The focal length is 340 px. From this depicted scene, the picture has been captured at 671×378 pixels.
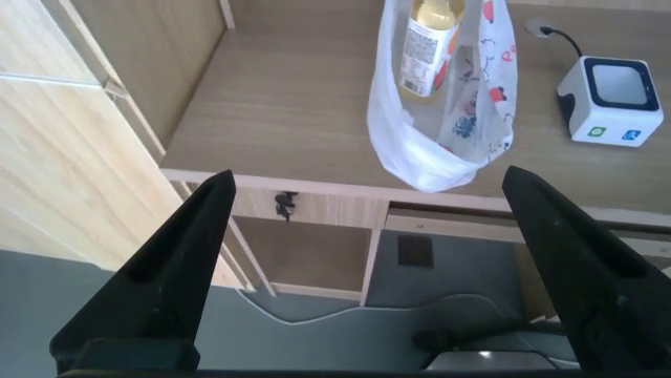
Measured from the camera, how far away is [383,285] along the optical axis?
1.129 metres

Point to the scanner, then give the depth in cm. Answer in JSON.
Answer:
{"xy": [610, 97], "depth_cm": 47.6}

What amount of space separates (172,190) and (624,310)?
616 mm

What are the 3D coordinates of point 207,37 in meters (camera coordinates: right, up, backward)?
(-0.220, 0.274, -0.602)

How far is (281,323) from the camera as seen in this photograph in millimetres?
1071

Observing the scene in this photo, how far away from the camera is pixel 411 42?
1.585ft

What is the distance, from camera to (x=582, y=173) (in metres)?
0.477

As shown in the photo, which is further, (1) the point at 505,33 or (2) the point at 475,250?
(2) the point at 475,250

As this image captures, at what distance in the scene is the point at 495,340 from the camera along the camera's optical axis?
3.474ft

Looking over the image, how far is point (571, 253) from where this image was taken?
9.2 centimetres

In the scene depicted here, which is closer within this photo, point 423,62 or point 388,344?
point 423,62

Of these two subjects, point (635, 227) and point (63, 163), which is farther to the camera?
point (63, 163)

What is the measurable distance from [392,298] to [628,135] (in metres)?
0.778

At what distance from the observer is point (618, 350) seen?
0.078 meters

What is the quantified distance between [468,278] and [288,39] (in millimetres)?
909

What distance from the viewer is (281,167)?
1.576ft

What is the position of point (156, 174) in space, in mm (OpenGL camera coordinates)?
(-284, 33, -559)

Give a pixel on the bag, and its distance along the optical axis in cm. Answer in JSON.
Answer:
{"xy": [440, 105], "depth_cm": 54.4}

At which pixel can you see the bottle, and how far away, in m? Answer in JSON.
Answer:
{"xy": [429, 47], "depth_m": 0.469}

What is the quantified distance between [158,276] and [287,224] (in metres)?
1.012
